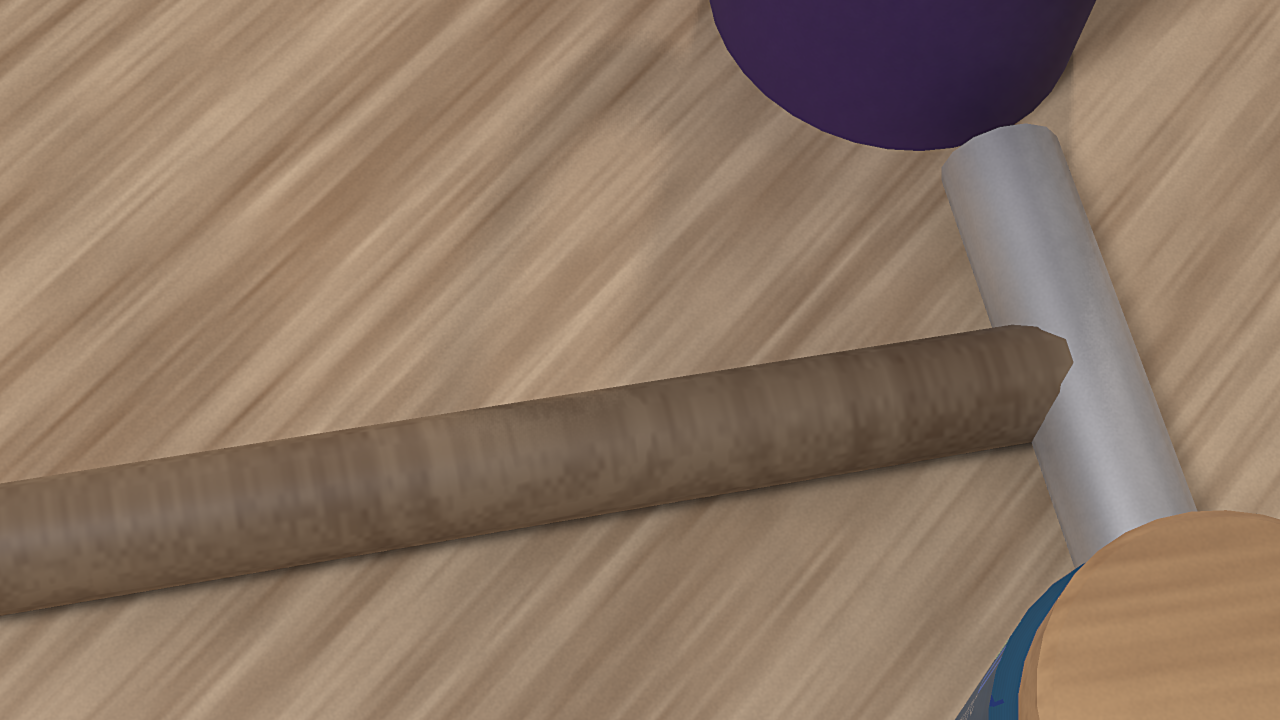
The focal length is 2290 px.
Give the depth of the spot at (x=1056, y=470) relative to the camera. No need to be exact. 47 cm or so.
What's the z-distance of the hammer at (x=666, y=430) from the camera? No need to be exact. 45 cm, roughly.
From the camera, how far is the spot at (x=404, y=545)? No need to be exact. About 45 cm from the camera.
Depth to the spot at (x=1117, y=442), please. No need to be exact. Approximately 46 cm.
How much distance separates the camera from the spot at (x=911, y=57)? No need to be exact. The depth is 49 cm.
